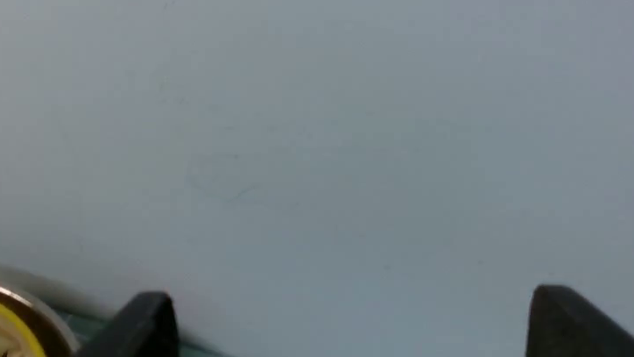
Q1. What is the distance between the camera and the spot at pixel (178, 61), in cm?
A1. ~52.1 cm

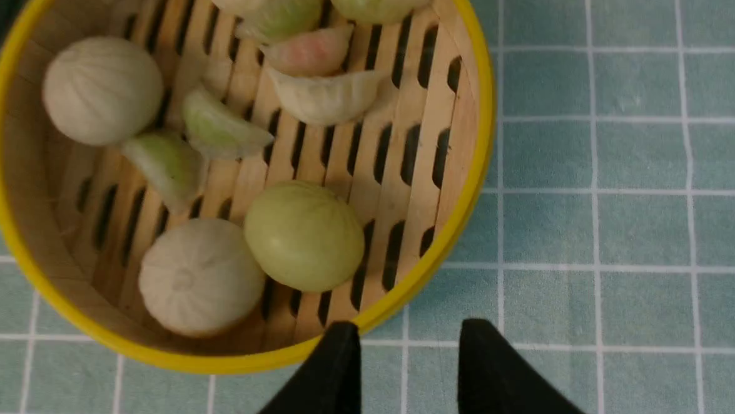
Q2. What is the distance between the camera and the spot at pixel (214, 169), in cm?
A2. ~27.9 cm

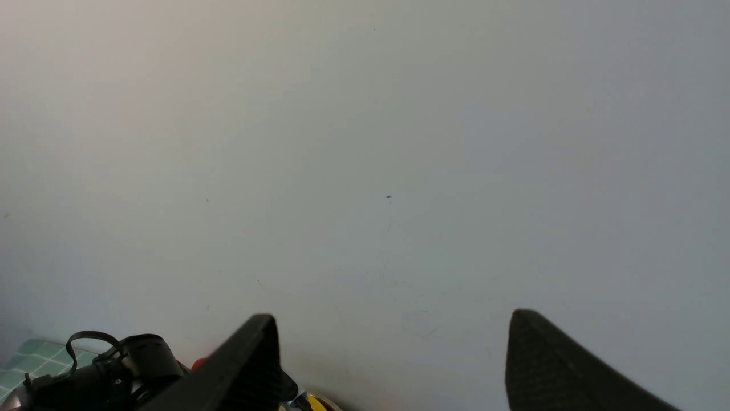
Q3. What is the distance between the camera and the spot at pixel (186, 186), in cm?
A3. ~71.0 cm

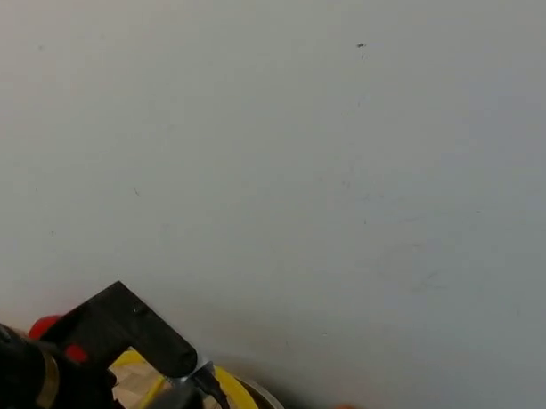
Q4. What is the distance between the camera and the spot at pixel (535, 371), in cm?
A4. ~64.2 cm

